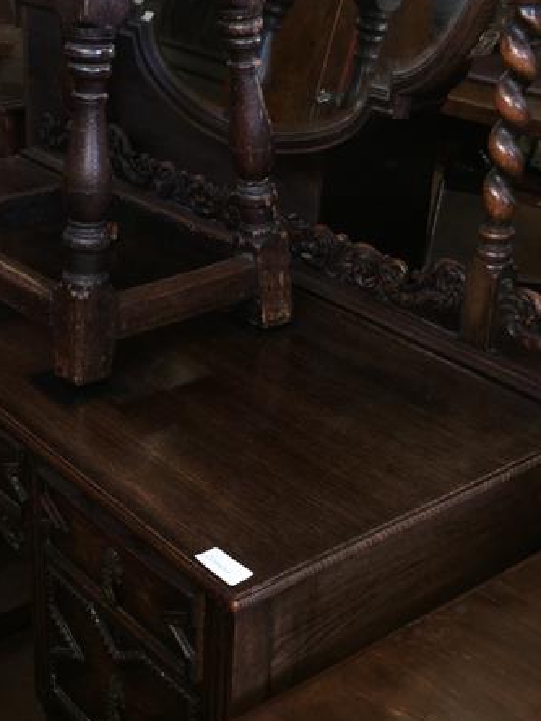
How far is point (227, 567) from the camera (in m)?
1.111
